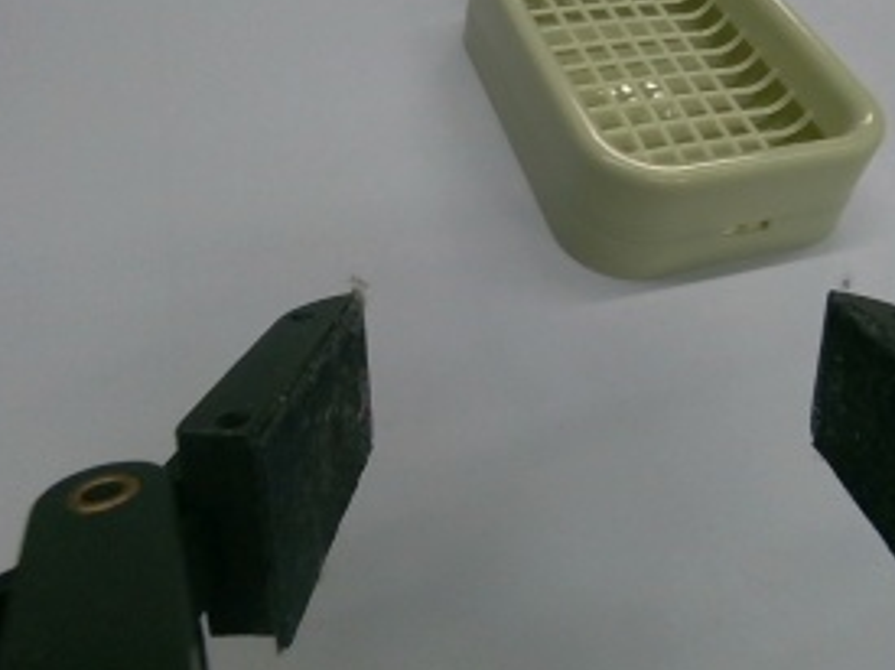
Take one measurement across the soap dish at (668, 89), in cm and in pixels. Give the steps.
Actual size ≈ 9.1 cm
Edges: (515, 148), (795, 17)
Size in the image = sqrt((795 - 515)^2 + (148 - 17)^2) = 309 px
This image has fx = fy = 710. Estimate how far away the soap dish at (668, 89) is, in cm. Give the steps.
Distance = focal length * actual size / size in the image = 710 * 9.1 / 309 = 20.9 cm
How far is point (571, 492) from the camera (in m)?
0.144
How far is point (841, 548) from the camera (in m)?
0.142
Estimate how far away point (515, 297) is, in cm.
17.2
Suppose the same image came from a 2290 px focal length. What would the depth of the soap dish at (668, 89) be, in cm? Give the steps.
Distance = focal length * actual size / size in the image = 2290 * 9.1 / 309 = 67.4 cm
